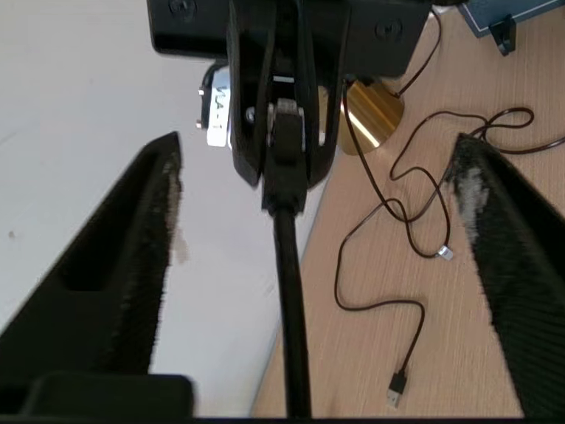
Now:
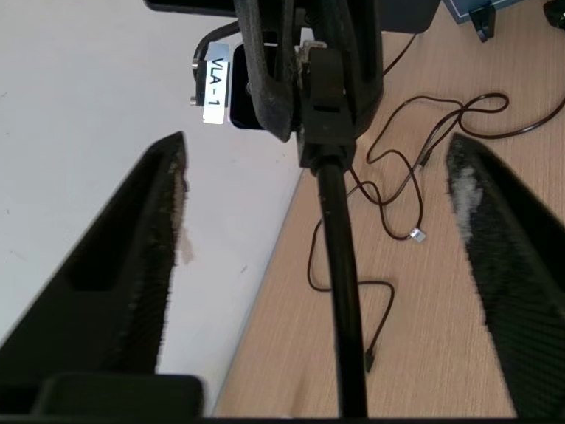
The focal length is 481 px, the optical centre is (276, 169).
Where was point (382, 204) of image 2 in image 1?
[408, 221]
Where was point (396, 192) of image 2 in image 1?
[422, 209]
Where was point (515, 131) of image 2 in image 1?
[542, 146]
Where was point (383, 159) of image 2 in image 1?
[407, 176]
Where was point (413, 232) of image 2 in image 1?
[441, 250]
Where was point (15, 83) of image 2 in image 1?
[45, 111]
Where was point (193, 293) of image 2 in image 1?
[221, 314]
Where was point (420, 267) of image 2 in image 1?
[449, 285]
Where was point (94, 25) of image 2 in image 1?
[120, 52]
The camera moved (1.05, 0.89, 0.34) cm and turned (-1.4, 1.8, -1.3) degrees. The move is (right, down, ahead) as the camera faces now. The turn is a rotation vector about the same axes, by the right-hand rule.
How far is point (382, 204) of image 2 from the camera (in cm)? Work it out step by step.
In image 1: (408, 221)
Lens distortion: small
Without the rotation = (408, 221) rotated by (1.4, -1.8, 1.3) degrees = (391, 212)
Shift in x = 391 − 382 = 9 px, too small to triangulate
Estimated depth ≈ 54.4 cm
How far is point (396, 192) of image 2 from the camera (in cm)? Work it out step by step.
In image 1: (422, 209)
Lens distortion: small
Without the rotation = (422, 209) rotated by (1.4, -1.8, 1.3) degrees = (405, 200)
Shift in x = 405 − 396 = 9 px, too small to triangulate
Estimated depth ≈ 54.0 cm
